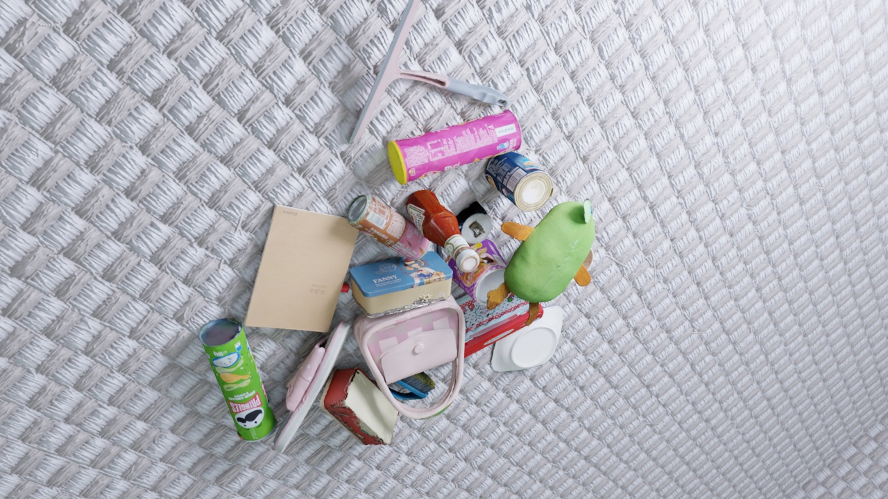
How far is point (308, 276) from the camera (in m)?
1.046
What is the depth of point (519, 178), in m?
1.047
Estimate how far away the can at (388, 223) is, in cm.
106.4
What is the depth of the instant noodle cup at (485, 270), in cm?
117.1
